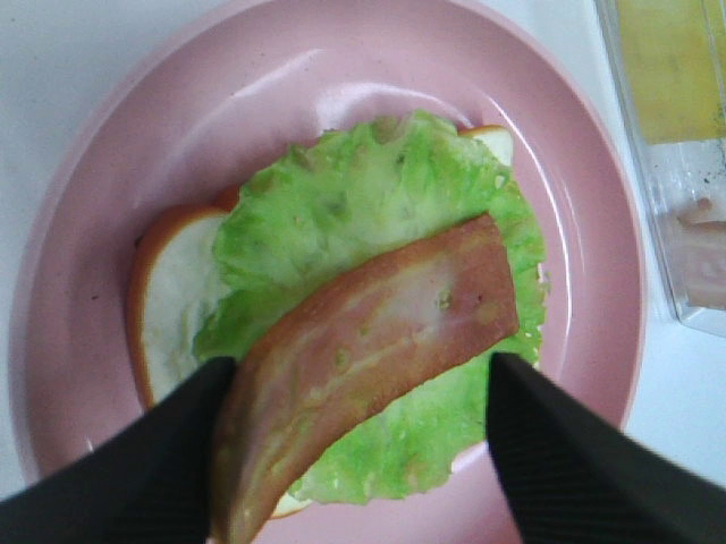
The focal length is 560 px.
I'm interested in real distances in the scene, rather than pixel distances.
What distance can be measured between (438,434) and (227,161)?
0.107 meters

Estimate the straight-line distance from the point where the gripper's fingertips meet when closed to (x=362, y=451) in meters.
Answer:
0.055

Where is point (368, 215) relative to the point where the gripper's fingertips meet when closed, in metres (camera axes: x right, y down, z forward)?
(0.002, -0.041, 0.040)

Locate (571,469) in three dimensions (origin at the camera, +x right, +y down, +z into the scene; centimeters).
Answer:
(3.0, 3.2, 8.1)

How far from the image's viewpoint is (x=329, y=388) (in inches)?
4.90

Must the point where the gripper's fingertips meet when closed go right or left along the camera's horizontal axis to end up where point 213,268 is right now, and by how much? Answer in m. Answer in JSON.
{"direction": "left", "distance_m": 0.038}

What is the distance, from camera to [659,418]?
0.278m

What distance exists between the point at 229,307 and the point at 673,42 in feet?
0.652

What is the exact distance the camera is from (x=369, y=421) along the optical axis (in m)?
0.167

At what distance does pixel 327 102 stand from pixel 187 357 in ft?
0.287

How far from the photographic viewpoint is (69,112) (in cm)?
15.1

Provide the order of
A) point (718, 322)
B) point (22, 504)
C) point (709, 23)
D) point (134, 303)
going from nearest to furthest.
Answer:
point (22, 504) < point (134, 303) < point (709, 23) < point (718, 322)

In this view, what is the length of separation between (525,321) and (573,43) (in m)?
0.125

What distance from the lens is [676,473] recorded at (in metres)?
0.075

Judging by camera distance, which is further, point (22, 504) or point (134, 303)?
point (134, 303)

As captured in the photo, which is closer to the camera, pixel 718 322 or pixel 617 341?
pixel 617 341

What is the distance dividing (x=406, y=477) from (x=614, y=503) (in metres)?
0.116

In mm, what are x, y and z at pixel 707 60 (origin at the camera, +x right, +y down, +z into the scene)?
(130, -70, 212)

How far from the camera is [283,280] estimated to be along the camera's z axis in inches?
5.84

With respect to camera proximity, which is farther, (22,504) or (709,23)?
(709,23)

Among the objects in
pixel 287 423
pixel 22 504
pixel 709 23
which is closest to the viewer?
pixel 22 504

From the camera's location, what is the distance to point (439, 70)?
0.188 metres

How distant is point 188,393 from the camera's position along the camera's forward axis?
9.8 centimetres

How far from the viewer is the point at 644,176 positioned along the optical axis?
10.17 inches

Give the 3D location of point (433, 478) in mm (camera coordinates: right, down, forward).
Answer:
(23, 73, 178)

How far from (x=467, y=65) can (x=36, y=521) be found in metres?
0.170

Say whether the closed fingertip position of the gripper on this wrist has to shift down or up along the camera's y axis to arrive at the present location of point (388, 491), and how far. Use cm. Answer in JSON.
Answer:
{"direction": "down", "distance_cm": 4.3}
